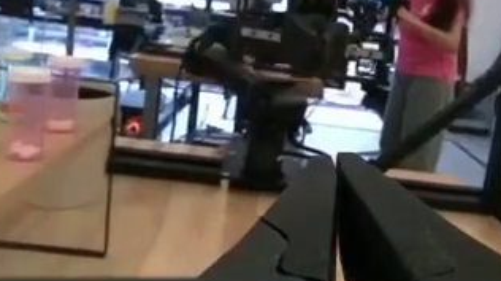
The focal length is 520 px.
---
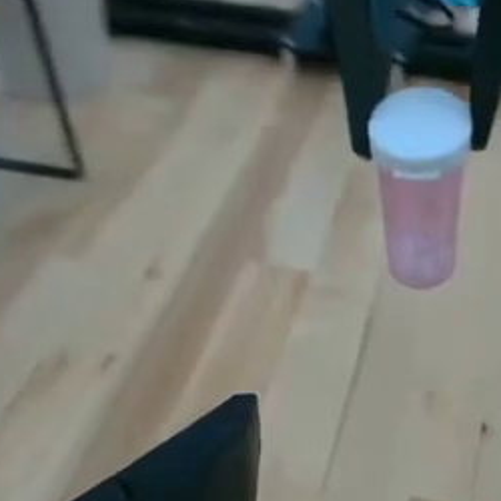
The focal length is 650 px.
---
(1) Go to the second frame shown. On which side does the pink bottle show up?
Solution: right
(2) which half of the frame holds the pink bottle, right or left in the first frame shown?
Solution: left
